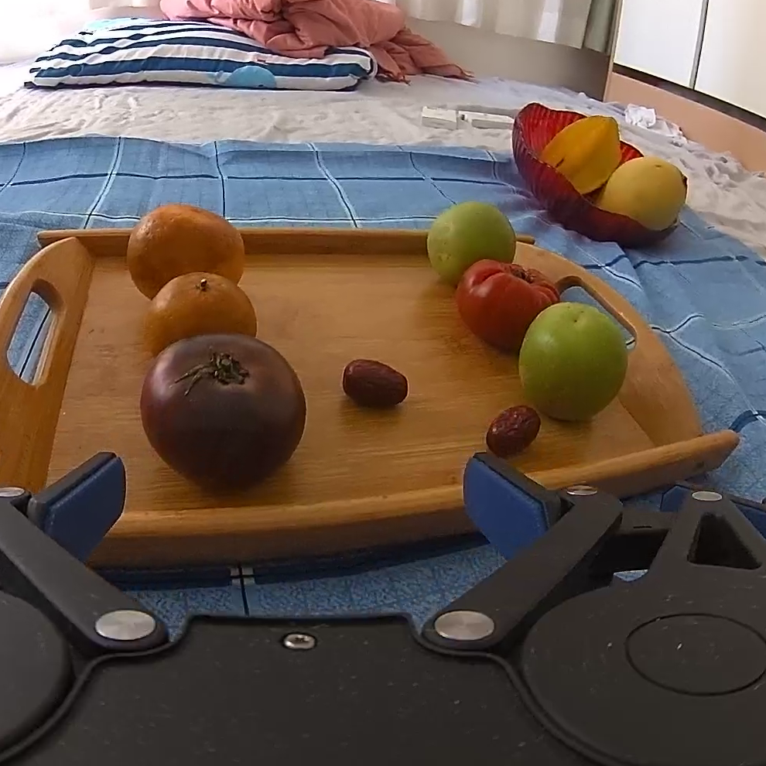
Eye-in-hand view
If a sonar at the camera pinged, whose echo would come back last, the dark tomato at (222, 408) or the red tomato at (503, 303)?
Options: the dark tomato | the red tomato
the red tomato
Viewed from the camera, which direction does the red tomato at (503, 303) move if it trades places with the dark tomato at (222, 408): left or right?
Options: left | right
left
After the dark tomato at (222, 408) and the red tomato at (503, 303) trade places, the dark tomato at (222, 408) ends up on which side of where it started in the image, right or left?
Options: left | right
right
Taking min over x of the image's centre point and the red bowl at (557, 187), which would be picked, the centre or the object?
Options: the centre | the object
the centre
Does dragging the red bowl at (557, 187) rightward take it away from the middle of the image?
Options: yes | no
yes
